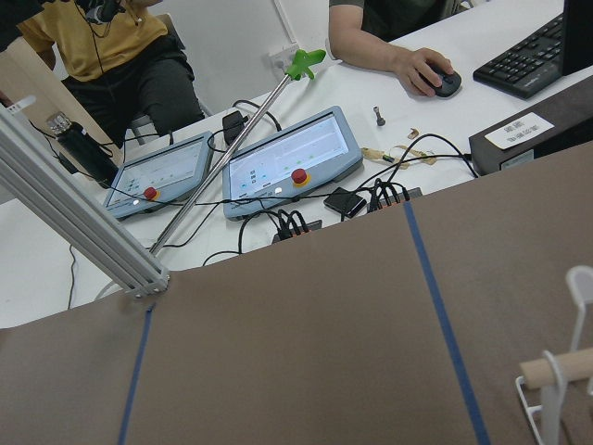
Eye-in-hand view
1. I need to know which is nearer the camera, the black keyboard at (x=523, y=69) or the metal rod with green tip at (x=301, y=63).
the black keyboard
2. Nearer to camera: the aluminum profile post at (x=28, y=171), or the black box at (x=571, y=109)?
the aluminum profile post
